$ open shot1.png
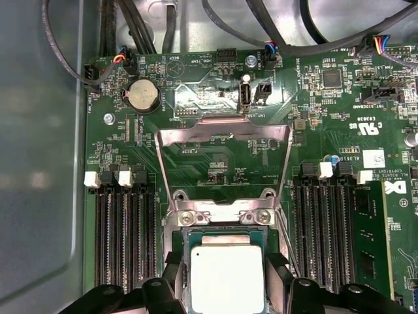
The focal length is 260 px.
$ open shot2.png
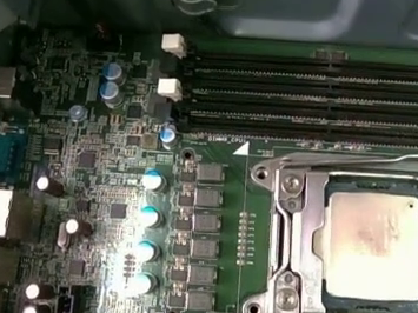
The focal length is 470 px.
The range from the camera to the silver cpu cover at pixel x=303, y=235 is 18.3 centimetres.
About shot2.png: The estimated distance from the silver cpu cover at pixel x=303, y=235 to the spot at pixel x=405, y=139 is 6.2 centimetres.
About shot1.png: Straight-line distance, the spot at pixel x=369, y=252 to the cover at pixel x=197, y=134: 11.8 centimetres.
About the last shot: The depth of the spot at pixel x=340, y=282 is 17.6 centimetres.
